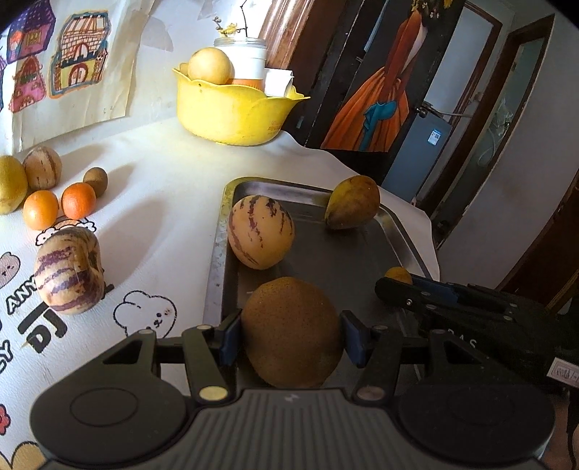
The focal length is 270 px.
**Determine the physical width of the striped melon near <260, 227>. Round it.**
5 cm

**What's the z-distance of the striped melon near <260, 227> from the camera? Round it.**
18 cm

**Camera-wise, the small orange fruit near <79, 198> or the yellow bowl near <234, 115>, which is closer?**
The small orange fruit

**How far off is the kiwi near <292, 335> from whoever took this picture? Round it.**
11 cm

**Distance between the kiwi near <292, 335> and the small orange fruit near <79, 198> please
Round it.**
20 cm

